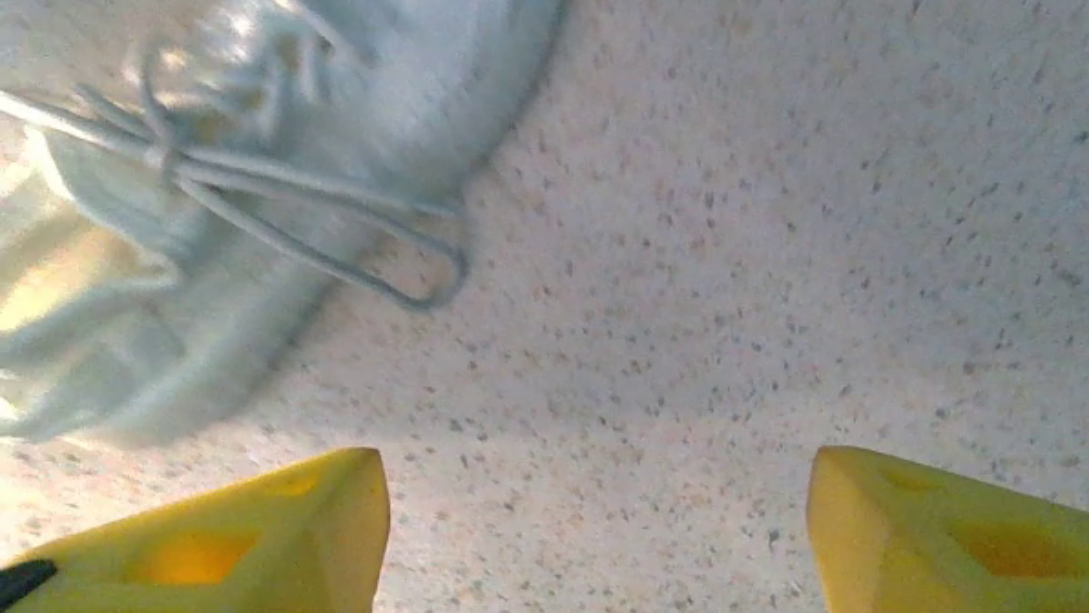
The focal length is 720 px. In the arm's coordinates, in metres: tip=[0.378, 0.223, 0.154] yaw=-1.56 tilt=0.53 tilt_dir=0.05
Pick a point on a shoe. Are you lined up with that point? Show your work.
Shoe: at (374, 2)
Spot straight below the gripper: (605, 354)
Error right in the image: about -0.071 m
Error up in the image: about 0.113 m
Image right, in the arm's axes = (cos(yaw), sin(yaw)) = (cos(-1.56), sin(-1.56)) = (0.011, -1.000)
Image up, in the arm's axes = (-sin(yaw), cos(yaw)) = (1.000, 0.011)
Move = error right * image right + error up * image up = -0.071 * (0.011, -1.000) + 0.113 * (1.000, 0.011) = (0.112, 0.072) m
Goal = tip + move = (0.378, 0.223) + (0.112, 0.072) = (0.490, 0.295) m
Length of the move = sqrt(0.112^2 + 0.072^2) = 0.133 m
Lined up (within 0.02 m)? 0.133 >= 0.02, so no
